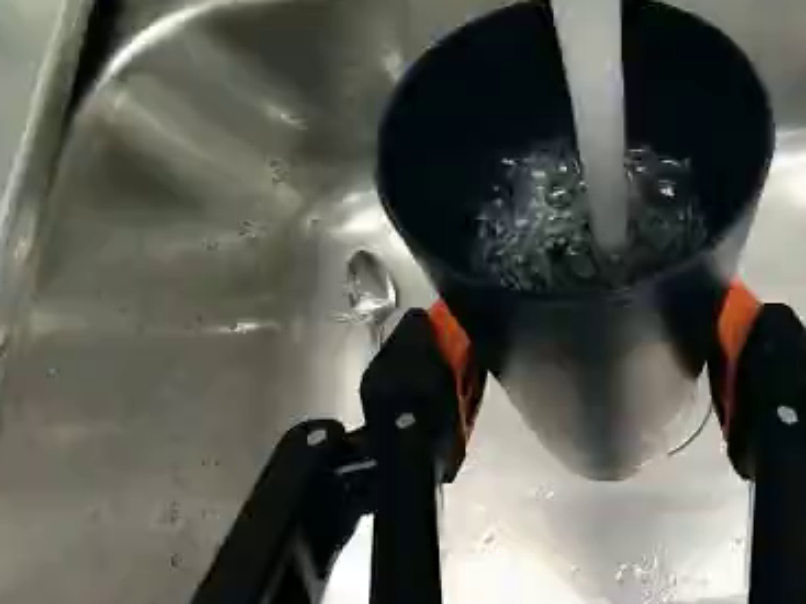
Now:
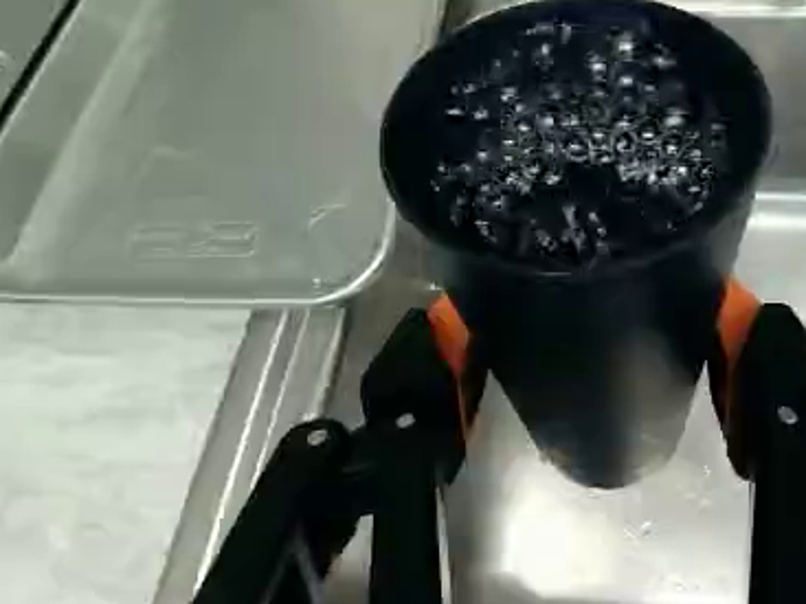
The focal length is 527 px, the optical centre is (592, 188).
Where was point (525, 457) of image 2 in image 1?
hidden
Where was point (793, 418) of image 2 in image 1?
on the gripper
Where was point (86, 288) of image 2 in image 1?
out of view
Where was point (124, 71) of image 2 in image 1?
out of view
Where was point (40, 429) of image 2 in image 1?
out of view
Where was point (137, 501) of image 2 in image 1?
out of view
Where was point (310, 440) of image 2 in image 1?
on the gripper
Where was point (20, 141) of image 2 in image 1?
out of view
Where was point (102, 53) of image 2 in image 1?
out of view
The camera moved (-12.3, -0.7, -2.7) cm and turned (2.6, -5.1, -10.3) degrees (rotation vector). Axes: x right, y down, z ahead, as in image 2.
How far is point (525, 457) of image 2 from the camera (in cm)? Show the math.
In image 1: hidden, so can't triangulate
Estimated depth ≈ 40.8 cm
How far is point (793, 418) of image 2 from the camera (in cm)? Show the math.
In image 1: it moves with the camera, so can't triangulate
Estimated depth ≈ 12.2 cm
